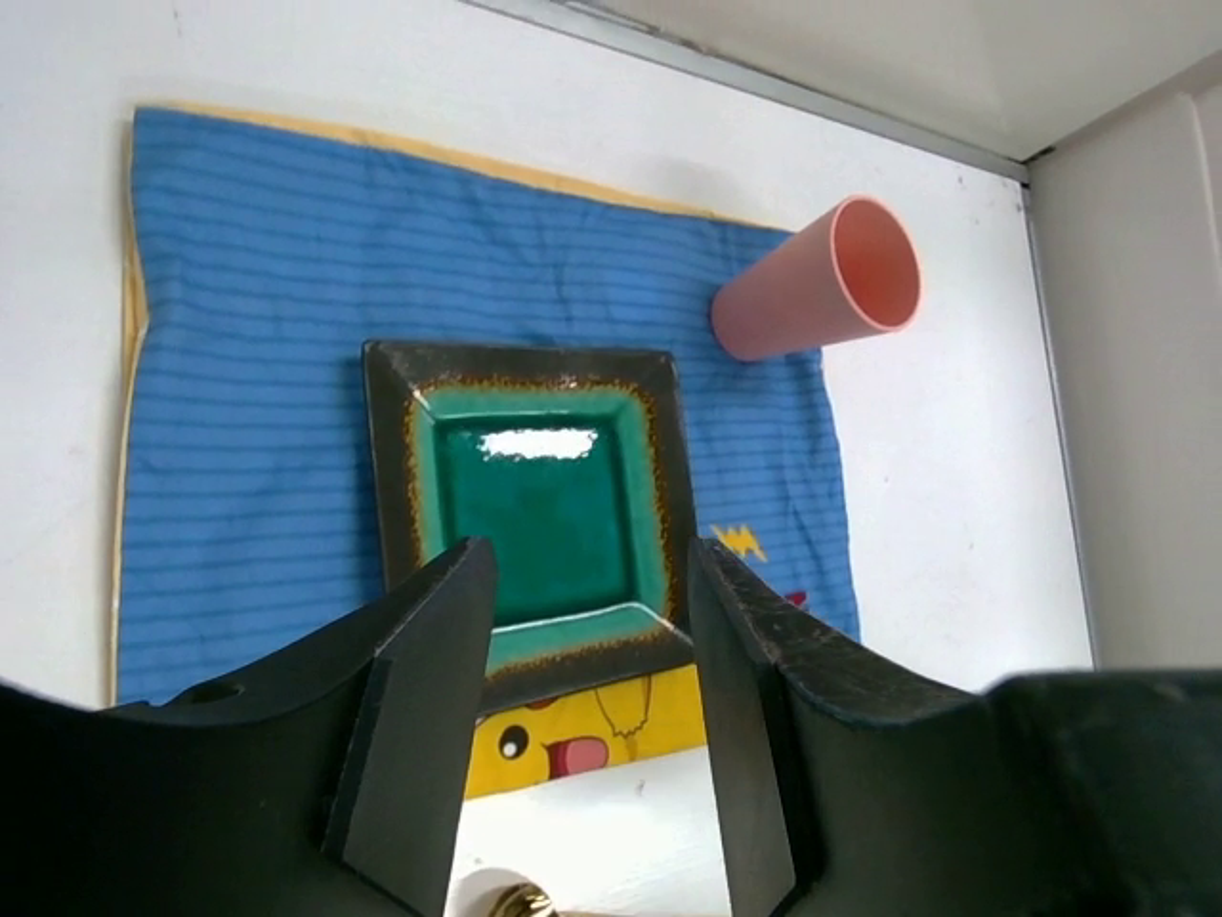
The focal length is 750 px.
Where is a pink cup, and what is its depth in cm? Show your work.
Location: (787, 300)
Opposite edges: (738, 359), (908, 239)
Size in pixels = sqrt((908 - 738)^2 + (359 - 239)^2) = 208 px
Physical size ≈ 13.8 cm
Distance = focal length * physical size / size in pixels = 750 * 13.8 / 208 = 49.8 cm
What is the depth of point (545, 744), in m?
0.44
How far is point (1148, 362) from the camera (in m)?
0.76
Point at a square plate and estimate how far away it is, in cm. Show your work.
Location: (548, 453)
Opposite edges: (520, 349), (554, 697)
Size in pixels = sqrt((554 - 520)^2 + (697 - 349)^2) = 350 px
Physical size ≈ 20.4 cm
Distance = focal length * physical size / size in pixels = 750 * 20.4 / 350 = 43.7 cm
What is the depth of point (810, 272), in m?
0.46
